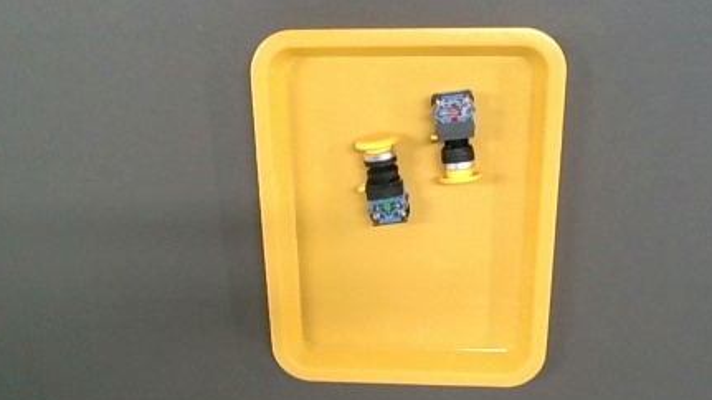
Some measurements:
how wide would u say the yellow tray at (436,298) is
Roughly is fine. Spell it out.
twenty-seven centimetres
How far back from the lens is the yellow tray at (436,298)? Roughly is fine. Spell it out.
sixty-three centimetres
